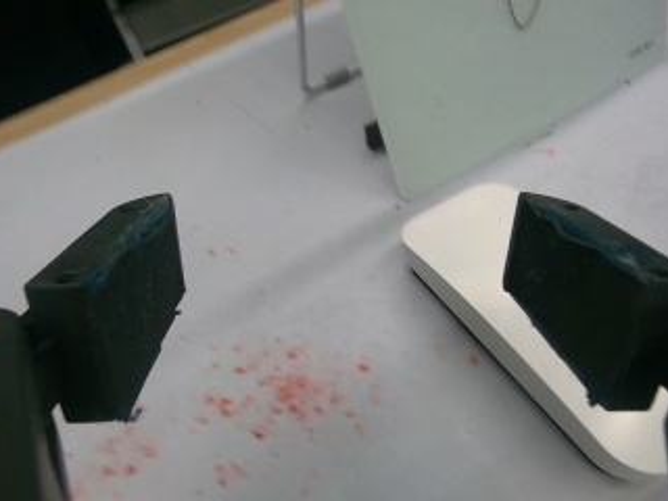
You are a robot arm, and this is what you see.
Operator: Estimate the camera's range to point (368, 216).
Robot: about 0.236 m
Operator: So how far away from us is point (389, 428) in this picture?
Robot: about 0.168 m
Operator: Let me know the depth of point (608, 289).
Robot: about 0.076 m
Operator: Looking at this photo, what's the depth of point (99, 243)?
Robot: about 0.077 m
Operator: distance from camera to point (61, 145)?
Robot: about 0.316 m
